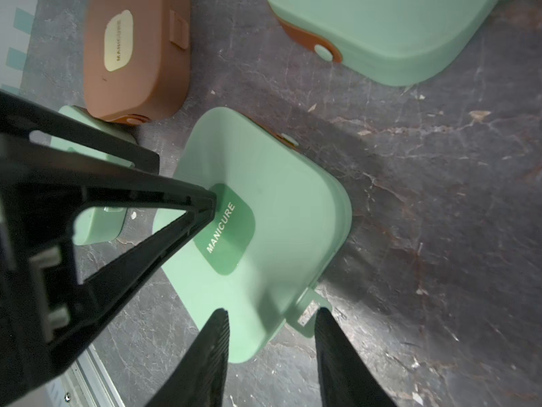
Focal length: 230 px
[request] What's the distance to the spot at pixel (488, 169) from the camera position in mm? No need to be exact.
[reply] about 100 mm
[request] 400 mm: is the spot at pixel (166, 361) farther than that from the camera?
[reply] nope
[request] Given the spot at pixel (438, 171) and the spot at pixel (344, 365), return the one farther from the camera.
[reply] the spot at pixel (438, 171)
[request] Of the spot at pixel (33, 282) and the spot at pixel (454, 14), which one is farther from the camera?
[reply] the spot at pixel (454, 14)
